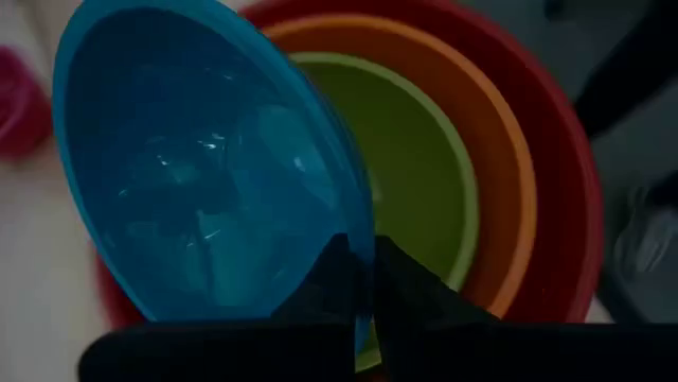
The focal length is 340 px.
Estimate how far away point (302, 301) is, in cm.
6.4
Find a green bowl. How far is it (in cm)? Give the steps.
Pixel: (417, 181)
Endpoints: (355, 57), (464, 278)
Size in the image = √((464 − 355)² + (278 − 57)²) = 246 px
Actual size ≈ 14.7 cm
Distance = focal length × actual size / size in the image = 340 × 14.7 / 246 = 20.3 cm
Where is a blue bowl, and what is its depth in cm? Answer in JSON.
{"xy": [201, 169], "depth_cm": 15.5}
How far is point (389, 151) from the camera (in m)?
0.231
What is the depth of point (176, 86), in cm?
13.2
